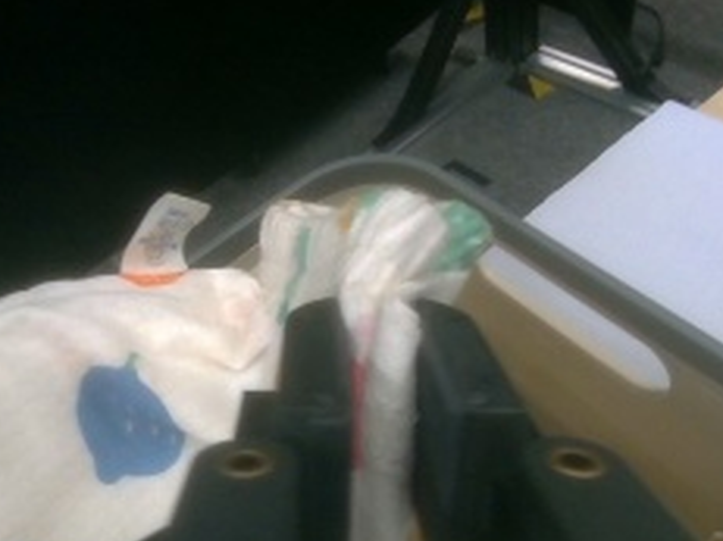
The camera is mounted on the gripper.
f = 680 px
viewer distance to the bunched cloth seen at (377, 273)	10.1 cm
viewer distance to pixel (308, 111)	135.1 cm
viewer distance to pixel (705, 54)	142.4 cm
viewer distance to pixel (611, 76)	139.7 cm
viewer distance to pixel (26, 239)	101.0 cm
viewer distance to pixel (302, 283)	11.0 cm
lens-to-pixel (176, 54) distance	106.2 cm
